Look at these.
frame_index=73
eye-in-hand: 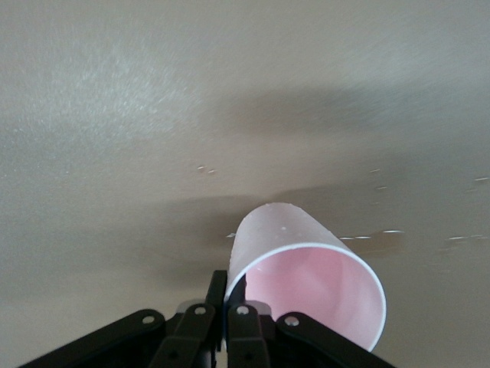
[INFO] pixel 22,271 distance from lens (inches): 9.7
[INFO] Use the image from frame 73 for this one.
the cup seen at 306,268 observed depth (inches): 8.5
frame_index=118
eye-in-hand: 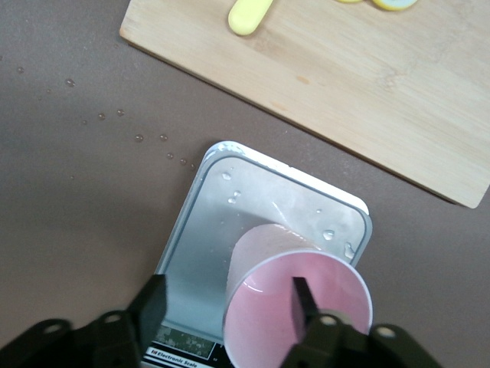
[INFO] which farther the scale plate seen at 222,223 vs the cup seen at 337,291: scale plate
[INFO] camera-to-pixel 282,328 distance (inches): 7.2
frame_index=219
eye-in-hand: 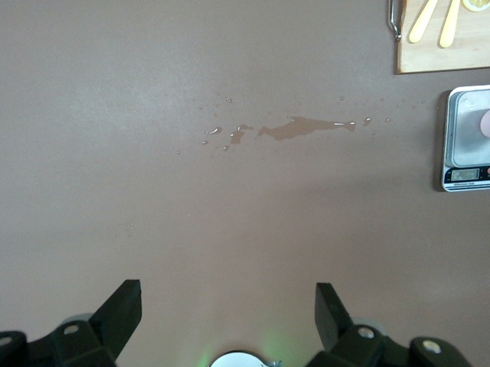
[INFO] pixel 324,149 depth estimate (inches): 23.6
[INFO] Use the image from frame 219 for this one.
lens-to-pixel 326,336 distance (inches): 5.0
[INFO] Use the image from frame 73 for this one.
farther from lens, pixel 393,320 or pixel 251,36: pixel 393,320
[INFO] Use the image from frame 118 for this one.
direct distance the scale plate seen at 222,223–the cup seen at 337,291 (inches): 3.6
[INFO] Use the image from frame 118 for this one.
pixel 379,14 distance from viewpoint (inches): 9.0
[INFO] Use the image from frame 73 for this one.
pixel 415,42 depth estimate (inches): 8.3
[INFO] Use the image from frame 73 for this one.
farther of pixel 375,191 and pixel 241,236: pixel 375,191
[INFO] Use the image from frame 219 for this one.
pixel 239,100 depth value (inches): 22.7
